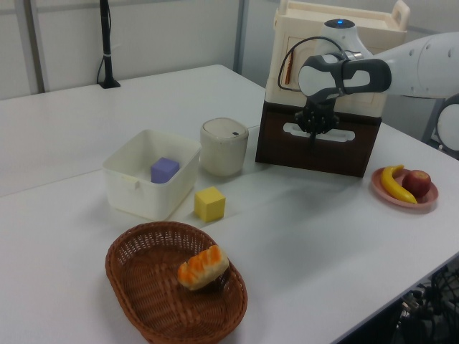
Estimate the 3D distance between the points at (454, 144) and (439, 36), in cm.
20.6
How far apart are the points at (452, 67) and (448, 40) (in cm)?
5.1
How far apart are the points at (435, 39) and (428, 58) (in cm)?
3.6
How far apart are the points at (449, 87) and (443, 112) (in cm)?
7.5
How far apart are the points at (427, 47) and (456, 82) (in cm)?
8.3
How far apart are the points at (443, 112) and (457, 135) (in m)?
0.05
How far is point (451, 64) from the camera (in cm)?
67.8
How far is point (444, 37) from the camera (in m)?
0.71
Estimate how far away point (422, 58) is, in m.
0.73
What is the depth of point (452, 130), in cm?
62.4
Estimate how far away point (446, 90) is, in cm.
71.0
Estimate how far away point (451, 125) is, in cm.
62.5
